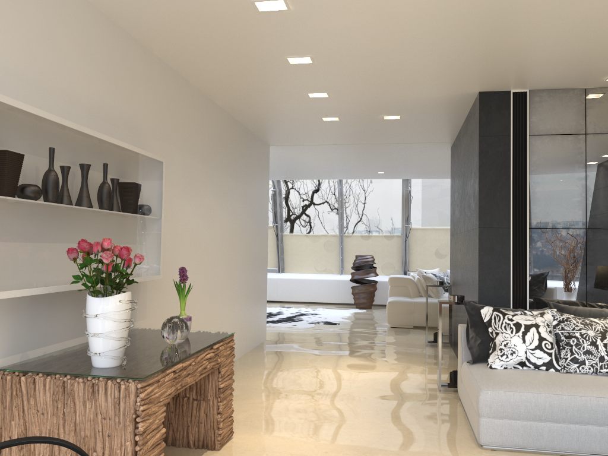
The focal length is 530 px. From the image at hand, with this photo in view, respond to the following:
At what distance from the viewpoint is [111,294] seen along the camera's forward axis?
2.59 m

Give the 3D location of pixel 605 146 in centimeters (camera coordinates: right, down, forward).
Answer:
(277, -74, 484)

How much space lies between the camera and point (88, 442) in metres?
2.46

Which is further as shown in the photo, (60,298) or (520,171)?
(520,171)

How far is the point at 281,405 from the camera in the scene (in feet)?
15.0

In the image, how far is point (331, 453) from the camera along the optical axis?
3512 millimetres

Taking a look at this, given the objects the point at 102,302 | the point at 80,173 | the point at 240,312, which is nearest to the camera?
the point at 102,302

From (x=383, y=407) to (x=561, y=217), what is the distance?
2392mm

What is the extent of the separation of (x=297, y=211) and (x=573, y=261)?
28.9 feet

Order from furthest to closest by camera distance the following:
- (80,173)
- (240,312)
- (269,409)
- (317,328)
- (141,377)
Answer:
(317,328) > (240,312) > (269,409) > (80,173) > (141,377)

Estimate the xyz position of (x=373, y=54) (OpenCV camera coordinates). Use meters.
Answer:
(0.55, -1.37, 4.14)

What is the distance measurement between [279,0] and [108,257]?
1.88 metres

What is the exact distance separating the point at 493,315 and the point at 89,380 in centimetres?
317

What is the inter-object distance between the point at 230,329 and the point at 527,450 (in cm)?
352

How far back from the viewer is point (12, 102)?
244 centimetres

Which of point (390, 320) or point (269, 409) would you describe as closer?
point (269, 409)

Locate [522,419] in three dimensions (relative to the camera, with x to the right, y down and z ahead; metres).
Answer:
(1.48, 1.30, 3.58)

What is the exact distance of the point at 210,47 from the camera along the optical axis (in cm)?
405

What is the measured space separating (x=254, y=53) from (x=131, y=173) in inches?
56.0

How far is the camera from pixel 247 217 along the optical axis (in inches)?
268

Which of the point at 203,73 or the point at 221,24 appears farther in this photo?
the point at 203,73

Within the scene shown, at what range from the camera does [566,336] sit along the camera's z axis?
4115mm

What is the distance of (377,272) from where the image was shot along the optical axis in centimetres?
1316
